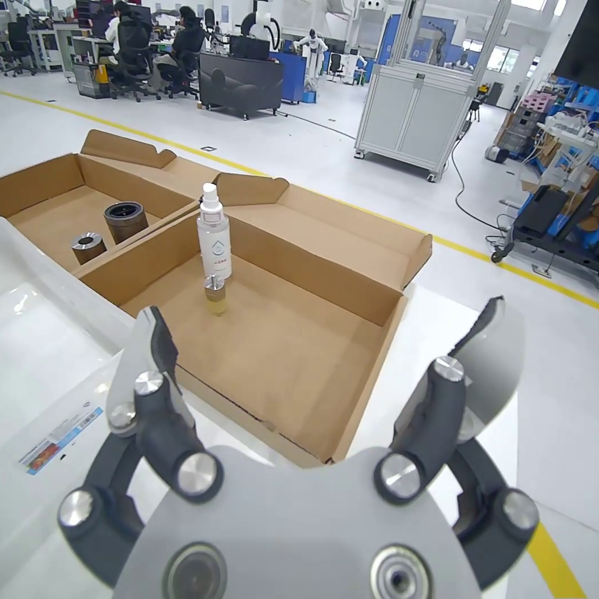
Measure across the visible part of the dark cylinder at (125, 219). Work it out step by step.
Real size ≈ 5.1 cm
Endpoints: (108, 227), (144, 212)
Size in the image = sqrt((144 - 108)^2 + (227 - 212)^2) = 39 px
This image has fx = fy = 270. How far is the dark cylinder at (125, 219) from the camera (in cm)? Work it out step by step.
Depth = focal length * real size / size in the image = 270 * 5.1 / 39 = 35.3 cm
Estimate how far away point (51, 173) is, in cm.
48.6
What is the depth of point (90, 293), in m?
0.25
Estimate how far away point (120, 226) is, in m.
0.38
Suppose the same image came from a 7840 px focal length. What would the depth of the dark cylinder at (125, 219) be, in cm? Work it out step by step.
Depth = focal length * real size / size in the image = 7840 * 5.1 / 39 = 1025.2 cm
